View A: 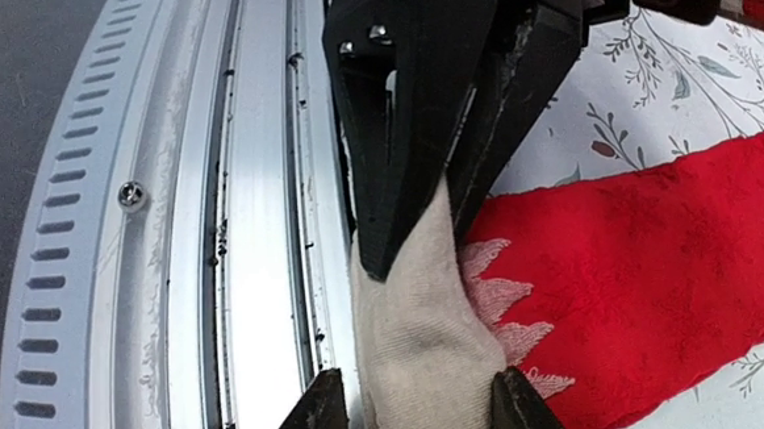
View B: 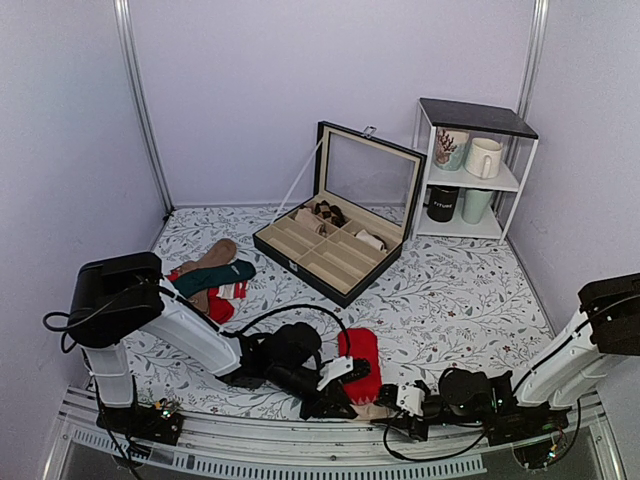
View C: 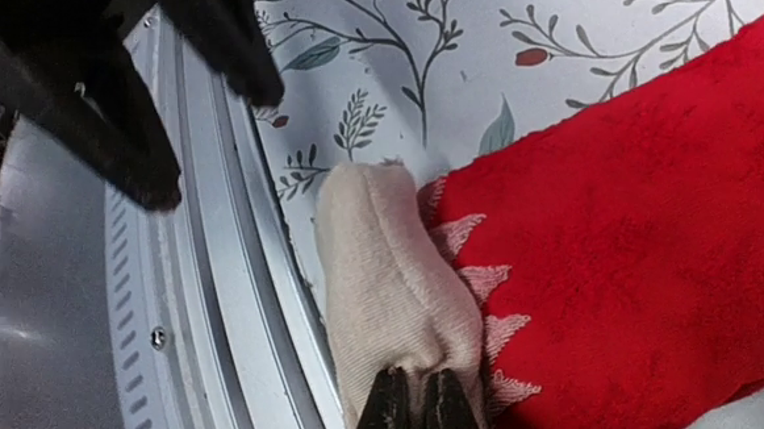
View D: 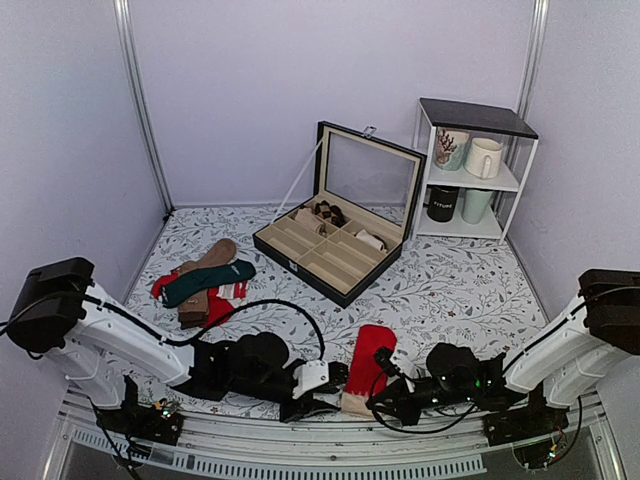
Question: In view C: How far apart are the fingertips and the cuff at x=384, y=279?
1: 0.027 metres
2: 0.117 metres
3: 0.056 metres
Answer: 1: 0.027 metres

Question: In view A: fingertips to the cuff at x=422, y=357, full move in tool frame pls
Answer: right: 0.001 metres / up: 0.008 metres / forward: 0.002 metres

